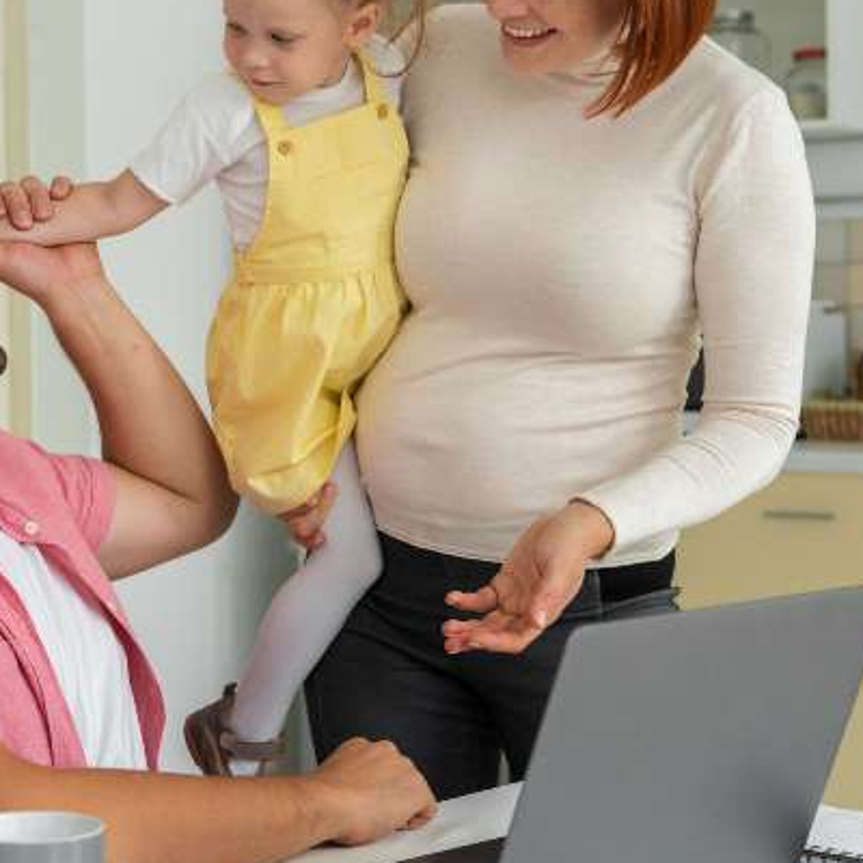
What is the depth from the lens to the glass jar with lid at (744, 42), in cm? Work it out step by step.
Edges: (712, 25), (771, 65)
True span across the line of sight: about 13.8 cm
Span in pixels = sqrt((771 - 712)^2 + (65 - 25)^2) = 71 px
Focal length: about 2120 px
Depth = focal length * true span / span in pixels = 2120 * 13.8 / 71 = 412.1 cm
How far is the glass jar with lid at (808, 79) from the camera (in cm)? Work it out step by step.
Edges: (806, 46), (805, 121)
True span across the line of sight: about 14.6 cm
Span in pixels = sqrt((806 - 805)^2 + (121 - 46)^2) = 75 px
Depth = focal length * true span / span in pixels = 2120 * 14.6 / 75 = 412.7 cm
